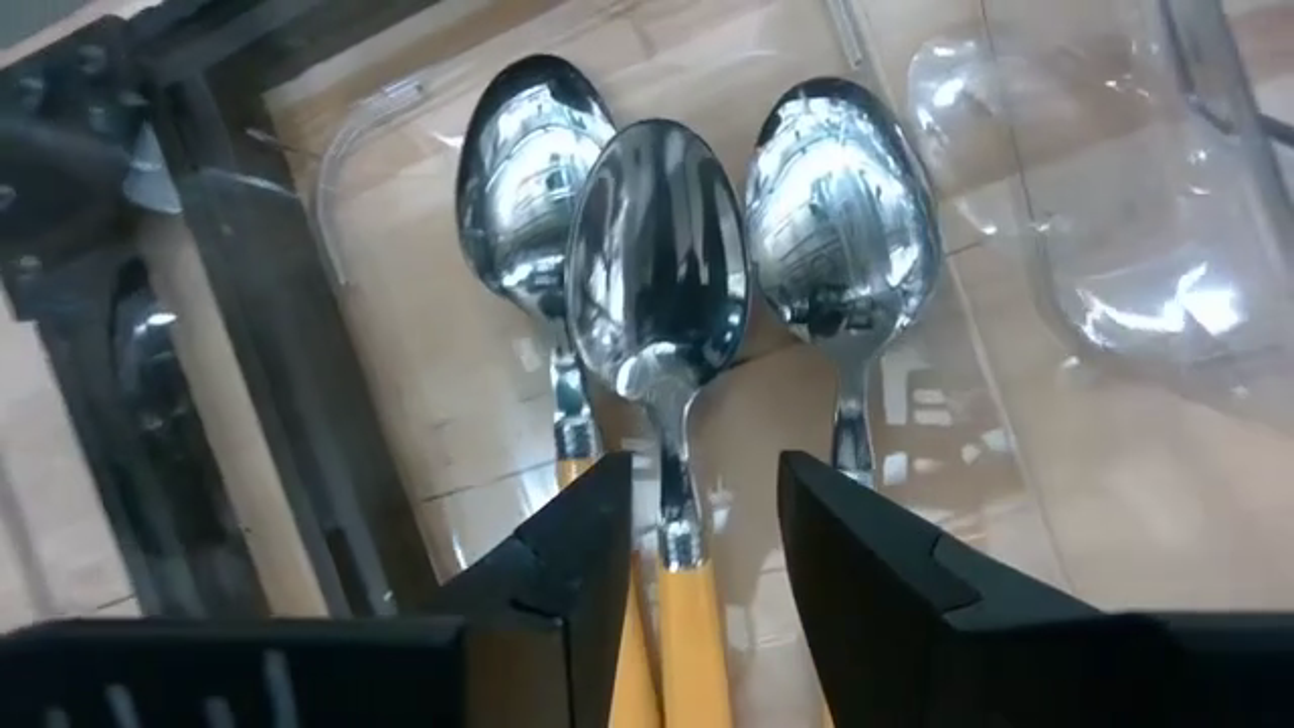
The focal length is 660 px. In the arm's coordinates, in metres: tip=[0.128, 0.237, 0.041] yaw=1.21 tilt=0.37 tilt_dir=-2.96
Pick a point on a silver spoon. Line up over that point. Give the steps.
Silver spoon: at (846, 251)
Spot straight below the gripper: (734, 443)
Gap right in the picture ≈ 0.024 m
Gap up in the picture ≈ 0.042 m
Picture right, in the arm's axes = (cos(yaw), sin(yaw)) = (cos(1.21), sin(1.21)) = (0.353, 0.936)
Picture up, in the arm's axes = (-sin(yaw), cos(yaw)) = (-0.936, 0.353)
Move = gap right · picture right + gap up · picture up = 0.024 · (0.353, 0.936) + 0.042 · (-0.936, 0.353) = (-0.031, 0.037) m
Goal = tip + move = (0.128, 0.237) + (-0.031, 0.037) = (0.097, 0.274) m
Distance to move = √((-0.031)² + 0.037²) = 0.048 m
Already lined up (within 0.02 m)? 0.048 ≥ 0.02, so no
